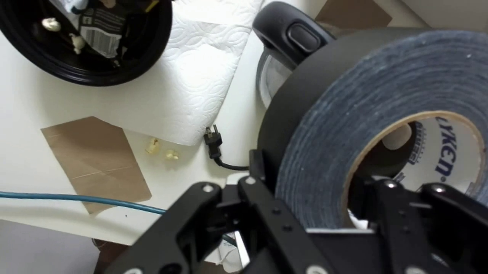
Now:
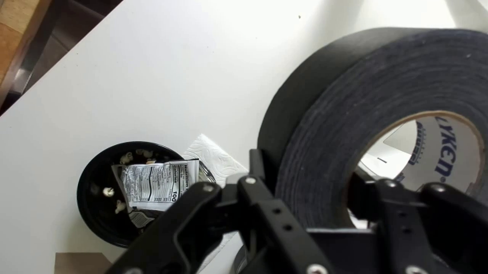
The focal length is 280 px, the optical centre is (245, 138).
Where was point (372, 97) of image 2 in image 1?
moved
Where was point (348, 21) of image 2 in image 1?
out of view
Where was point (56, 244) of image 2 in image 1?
[34, 114]
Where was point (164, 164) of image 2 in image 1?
out of view
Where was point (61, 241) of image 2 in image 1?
[37, 112]
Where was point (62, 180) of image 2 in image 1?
out of view
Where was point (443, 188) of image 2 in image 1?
on the gripper
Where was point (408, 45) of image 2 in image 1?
moved
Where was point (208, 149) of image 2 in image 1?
out of view
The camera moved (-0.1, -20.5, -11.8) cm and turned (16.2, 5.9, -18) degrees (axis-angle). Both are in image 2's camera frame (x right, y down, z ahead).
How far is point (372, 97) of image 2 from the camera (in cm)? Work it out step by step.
Match in image 1: it moved, so can't triangulate
Depth ~ 11.7 cm
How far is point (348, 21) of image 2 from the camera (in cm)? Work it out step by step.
Match in image 1: out of view, so can't triangulate
Depth ~ 48.3 cm
